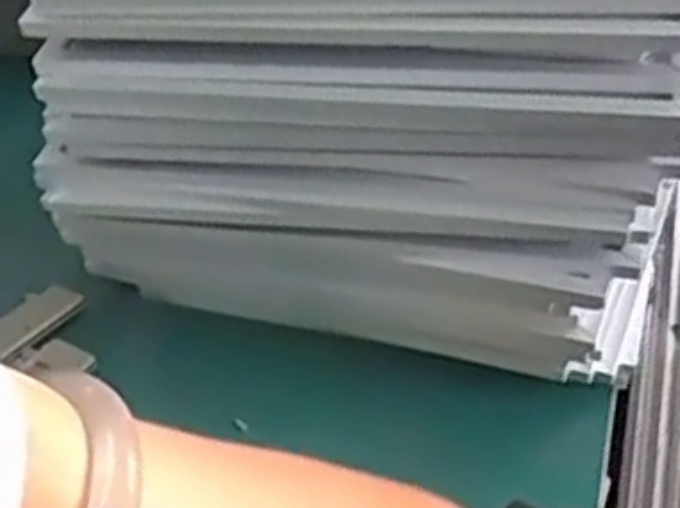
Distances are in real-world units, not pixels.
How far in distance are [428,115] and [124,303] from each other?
32.1cm

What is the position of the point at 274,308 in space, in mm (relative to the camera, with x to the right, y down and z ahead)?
(-42, 35, 731)

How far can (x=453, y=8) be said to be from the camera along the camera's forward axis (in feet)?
1.696

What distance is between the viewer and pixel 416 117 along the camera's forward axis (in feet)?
1.813

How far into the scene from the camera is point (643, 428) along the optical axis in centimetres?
93.7

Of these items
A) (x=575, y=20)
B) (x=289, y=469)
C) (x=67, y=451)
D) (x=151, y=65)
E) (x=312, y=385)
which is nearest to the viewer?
(x=67, y=451)

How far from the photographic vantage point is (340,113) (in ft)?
1.862

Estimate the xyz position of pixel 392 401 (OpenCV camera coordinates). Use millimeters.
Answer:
(32, 90, 692)

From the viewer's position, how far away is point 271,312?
740 millimetres

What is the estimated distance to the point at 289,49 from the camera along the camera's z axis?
0.548 metres

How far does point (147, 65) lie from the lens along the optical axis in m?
0.578

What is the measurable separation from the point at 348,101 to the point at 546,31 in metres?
0.107

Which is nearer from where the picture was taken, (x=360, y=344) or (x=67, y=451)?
(x=67, y=451)

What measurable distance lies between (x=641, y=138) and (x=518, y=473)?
23.9 cm

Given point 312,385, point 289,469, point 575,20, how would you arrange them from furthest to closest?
point 312,385
point 575,20
point 289,469

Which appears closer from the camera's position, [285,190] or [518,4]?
[518,4]

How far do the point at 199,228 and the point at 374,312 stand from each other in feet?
0.387

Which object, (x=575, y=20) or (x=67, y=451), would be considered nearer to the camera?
(x=67, y=451)

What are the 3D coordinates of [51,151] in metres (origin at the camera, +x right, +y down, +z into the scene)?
(-0.165, -0.059, 0.638)

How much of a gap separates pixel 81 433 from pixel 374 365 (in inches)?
17.98

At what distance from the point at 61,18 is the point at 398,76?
174 mm

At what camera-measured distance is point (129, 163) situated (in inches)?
24.62

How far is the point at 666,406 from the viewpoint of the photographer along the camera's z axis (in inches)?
36.63
